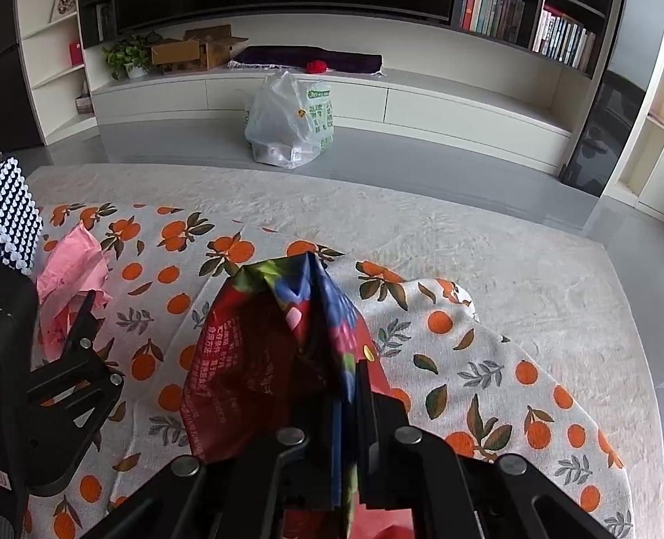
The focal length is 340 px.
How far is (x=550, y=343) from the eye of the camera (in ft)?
2.260

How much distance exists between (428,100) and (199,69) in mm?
1140

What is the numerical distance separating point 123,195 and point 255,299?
4.070 feet

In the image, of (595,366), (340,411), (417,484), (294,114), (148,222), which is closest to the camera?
(417,484)

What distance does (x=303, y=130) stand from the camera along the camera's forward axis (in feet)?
3.707

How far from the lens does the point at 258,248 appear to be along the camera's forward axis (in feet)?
0.978

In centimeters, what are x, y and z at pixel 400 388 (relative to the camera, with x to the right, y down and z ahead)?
(4.5, 7.9, 21.1)

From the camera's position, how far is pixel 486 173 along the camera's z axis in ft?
4.151

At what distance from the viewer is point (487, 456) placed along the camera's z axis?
0.174m

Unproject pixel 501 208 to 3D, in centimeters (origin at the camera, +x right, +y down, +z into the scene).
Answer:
(60.1, -22.5, 108.9)

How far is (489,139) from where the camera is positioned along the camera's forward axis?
1.340m

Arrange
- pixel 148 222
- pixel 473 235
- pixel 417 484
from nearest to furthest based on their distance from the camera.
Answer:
pixel 417 484 → pixel 148 222 → pixel 473 235

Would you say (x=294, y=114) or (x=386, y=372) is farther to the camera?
(x=294, y=114)

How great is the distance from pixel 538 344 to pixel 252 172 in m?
1.043

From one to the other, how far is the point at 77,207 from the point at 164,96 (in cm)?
153.7

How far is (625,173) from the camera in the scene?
1.284 m

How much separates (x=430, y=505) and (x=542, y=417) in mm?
200

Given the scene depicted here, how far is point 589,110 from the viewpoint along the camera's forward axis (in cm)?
102.8

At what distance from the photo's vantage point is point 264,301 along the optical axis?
0.110 meters

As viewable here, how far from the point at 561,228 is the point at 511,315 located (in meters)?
0.577

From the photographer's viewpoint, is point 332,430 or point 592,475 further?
point 592,475

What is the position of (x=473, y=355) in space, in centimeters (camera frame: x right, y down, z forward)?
(10.4, 6.3, 23.0)

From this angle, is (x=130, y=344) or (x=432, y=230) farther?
(x=432, y=230)
